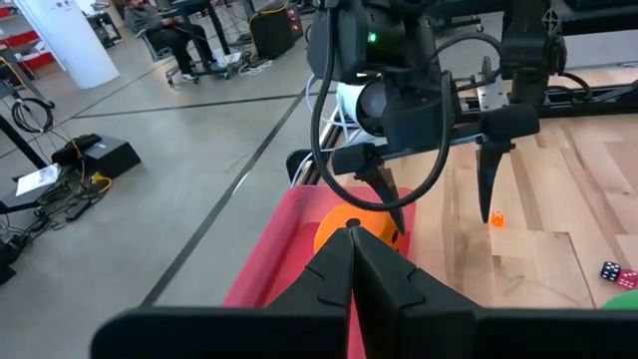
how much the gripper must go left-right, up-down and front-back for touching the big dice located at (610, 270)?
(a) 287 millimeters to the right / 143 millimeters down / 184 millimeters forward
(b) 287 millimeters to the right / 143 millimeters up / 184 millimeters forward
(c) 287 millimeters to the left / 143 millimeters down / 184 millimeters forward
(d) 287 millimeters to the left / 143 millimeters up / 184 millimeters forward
a
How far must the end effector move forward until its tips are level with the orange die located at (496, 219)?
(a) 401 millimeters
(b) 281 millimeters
b
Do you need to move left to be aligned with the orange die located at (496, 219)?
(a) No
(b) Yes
a
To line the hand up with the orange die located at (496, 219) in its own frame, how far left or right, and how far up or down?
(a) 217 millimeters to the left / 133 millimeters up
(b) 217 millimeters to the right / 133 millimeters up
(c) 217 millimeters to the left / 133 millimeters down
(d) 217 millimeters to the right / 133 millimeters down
d
